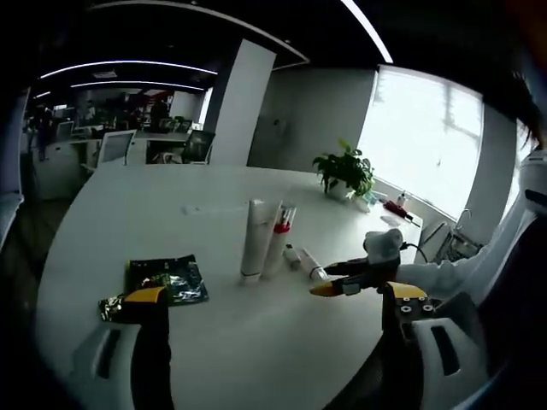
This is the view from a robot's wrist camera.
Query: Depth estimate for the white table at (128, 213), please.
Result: 16 inches
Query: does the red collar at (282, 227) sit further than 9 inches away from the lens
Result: yep
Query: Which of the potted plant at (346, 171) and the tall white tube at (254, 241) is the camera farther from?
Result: the potted plant
